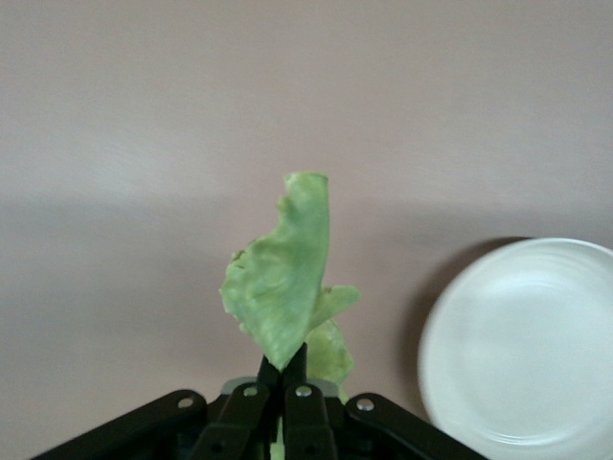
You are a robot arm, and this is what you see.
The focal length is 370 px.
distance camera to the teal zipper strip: not in this picture
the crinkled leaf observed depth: 133 millimetres
